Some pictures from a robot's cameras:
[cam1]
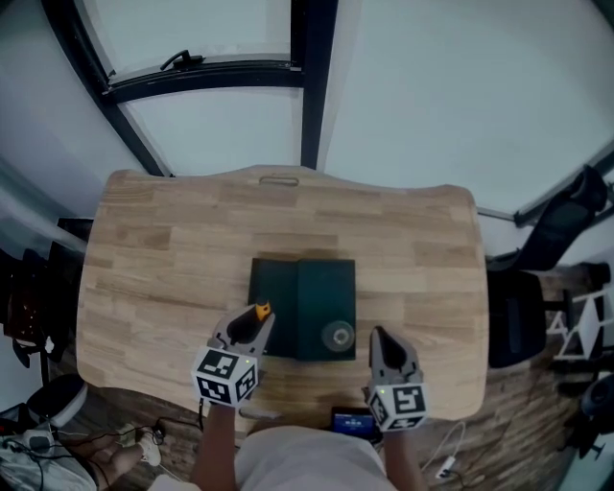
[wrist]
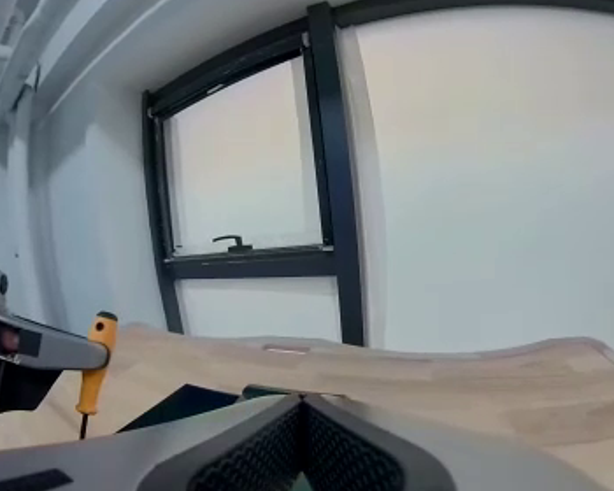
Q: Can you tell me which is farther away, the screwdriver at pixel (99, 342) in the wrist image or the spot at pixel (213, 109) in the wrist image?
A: spot at pixel (213, 109) in the wrist image
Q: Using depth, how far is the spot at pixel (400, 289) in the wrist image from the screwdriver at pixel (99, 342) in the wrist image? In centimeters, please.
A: 79.5
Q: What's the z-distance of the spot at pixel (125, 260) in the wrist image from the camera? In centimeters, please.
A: 97.6
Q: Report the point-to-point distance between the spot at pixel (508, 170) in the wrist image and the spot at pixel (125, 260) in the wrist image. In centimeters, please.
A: 139.9
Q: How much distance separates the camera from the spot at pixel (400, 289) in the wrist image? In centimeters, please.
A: 81.7
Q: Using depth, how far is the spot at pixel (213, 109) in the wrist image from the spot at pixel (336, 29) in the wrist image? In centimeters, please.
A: 56.2
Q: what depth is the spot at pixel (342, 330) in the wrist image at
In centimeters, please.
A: 81.0
